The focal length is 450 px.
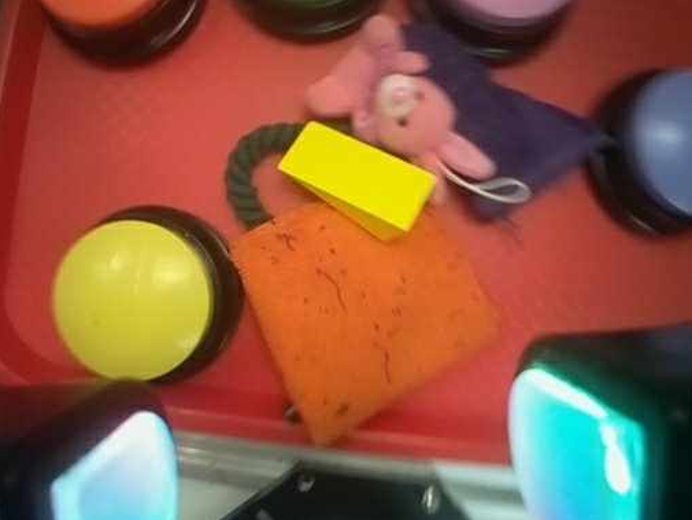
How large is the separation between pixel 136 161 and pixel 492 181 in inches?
6.88

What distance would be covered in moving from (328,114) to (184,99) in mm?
76

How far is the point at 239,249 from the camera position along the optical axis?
8.10 inches

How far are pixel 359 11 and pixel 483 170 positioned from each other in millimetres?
97

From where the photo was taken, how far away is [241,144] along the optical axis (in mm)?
214

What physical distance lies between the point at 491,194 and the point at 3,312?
24.9 cm

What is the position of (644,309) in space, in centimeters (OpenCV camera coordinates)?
(15.8, 2.6, 23.1)

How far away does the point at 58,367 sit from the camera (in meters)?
0.224

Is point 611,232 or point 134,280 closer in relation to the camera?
point 134,280

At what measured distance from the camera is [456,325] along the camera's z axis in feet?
0.697

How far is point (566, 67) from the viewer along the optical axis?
231 millimetres

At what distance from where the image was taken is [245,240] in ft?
0.680

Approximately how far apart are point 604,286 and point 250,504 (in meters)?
0.210

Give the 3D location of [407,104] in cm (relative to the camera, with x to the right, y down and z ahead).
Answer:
(2.6, -6.6, 19.0)

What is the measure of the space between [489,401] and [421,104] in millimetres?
148

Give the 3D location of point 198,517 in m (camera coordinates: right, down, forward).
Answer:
(-0.075, 0.131, 0.226)

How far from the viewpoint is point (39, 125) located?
0.222 meters

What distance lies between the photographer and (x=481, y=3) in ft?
0.646

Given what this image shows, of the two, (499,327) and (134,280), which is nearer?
(134,280)

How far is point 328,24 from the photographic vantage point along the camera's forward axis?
0.211 metres
